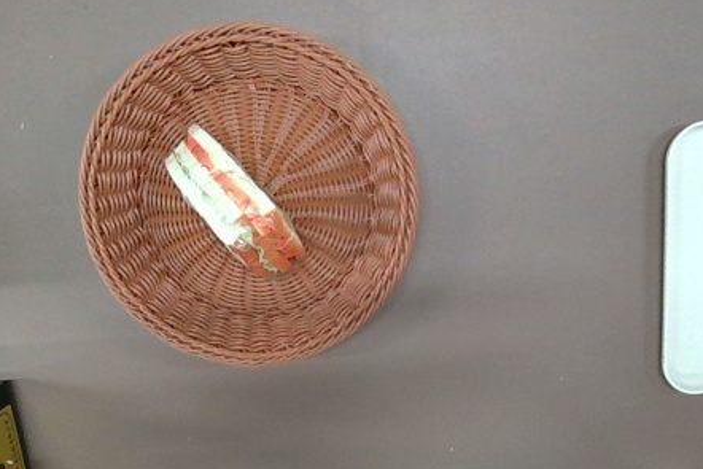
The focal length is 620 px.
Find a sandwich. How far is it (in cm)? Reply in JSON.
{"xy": [233, 201], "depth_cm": 47.3}
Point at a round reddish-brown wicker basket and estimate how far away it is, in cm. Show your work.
Location: (369, 274)
Edges: (78, 193), (419, 193)
Apparent size = 419 - 78 = 341 px
Actual size: about 29.3 cm
Depth = focal length * actual size / apparent size = 620 * 29.3 / 341 = 53.3 cm
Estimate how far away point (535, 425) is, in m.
0.634
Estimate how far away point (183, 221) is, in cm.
57.4
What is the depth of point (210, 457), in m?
0.645
